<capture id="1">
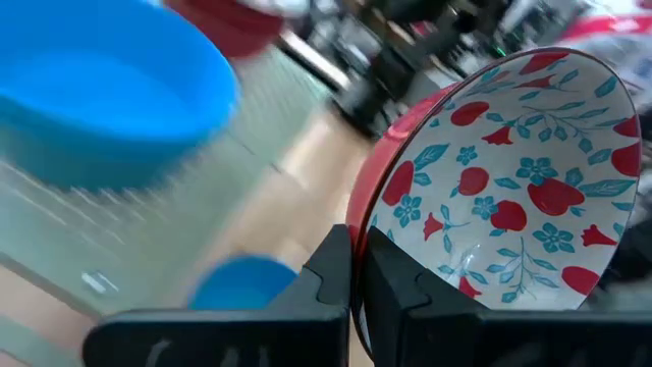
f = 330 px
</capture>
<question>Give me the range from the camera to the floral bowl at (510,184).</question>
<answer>15.4cm.</answer>
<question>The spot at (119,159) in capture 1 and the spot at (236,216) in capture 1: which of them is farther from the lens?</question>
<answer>The spot at (236,216) in capture 1.</answer>
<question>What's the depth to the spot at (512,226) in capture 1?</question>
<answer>15.7cm.</answer>
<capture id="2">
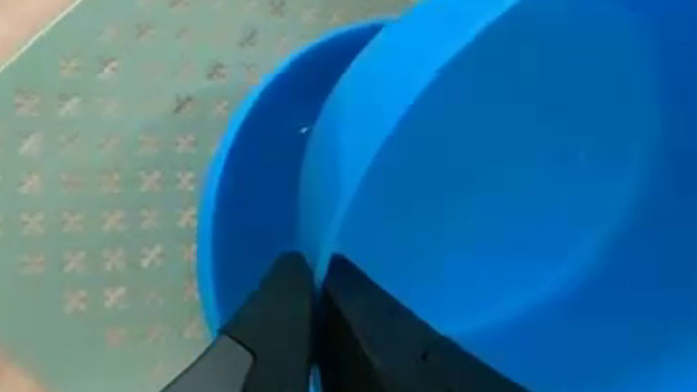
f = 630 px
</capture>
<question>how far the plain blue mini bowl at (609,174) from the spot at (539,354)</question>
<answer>4.5cm.</answer>
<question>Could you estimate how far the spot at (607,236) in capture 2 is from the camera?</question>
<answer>16.1cm.</answer>
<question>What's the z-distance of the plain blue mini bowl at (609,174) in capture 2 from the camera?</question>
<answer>15.5cm.</answer>
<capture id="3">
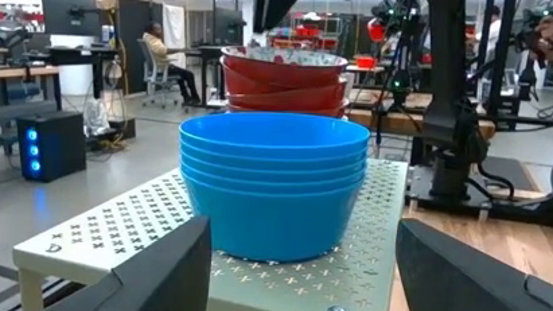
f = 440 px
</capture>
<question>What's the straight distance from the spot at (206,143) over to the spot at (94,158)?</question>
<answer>428.2cm.</answer>
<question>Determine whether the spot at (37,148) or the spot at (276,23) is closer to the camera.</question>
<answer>The spot at (276,23).</answer>
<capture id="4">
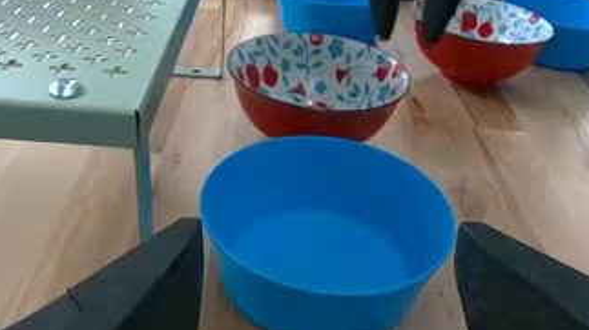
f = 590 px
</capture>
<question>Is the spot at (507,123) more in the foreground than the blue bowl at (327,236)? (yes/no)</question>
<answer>No.</answer>
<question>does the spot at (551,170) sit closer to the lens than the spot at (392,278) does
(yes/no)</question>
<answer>No.</answer>
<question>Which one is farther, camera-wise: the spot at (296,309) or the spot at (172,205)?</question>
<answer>The spot at (172,205).</answer>
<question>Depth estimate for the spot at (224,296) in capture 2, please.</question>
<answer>15.3cm.</answer>
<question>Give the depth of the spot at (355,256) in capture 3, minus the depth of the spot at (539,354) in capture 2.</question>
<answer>11.5cm.</answer>
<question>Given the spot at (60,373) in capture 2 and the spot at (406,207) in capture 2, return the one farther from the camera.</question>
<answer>The spot at (60,373) in capture 2.</answer>
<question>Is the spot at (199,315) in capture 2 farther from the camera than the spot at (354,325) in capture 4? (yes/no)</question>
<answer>No.</answer>
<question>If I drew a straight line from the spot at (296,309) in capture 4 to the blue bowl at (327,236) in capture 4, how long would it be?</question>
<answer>7.9cm.</answer>
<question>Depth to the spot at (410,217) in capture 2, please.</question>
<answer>13.7cm.</answer>
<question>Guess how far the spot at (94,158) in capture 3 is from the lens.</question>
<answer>415.7cm.</answer>
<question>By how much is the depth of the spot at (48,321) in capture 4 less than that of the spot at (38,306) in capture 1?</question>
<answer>16.3cm.</answer>
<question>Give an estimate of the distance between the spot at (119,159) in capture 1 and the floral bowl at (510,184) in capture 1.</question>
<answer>18.1cm.</answer>
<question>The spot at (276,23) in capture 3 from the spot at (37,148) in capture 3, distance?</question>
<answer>354.1cm.</answer>
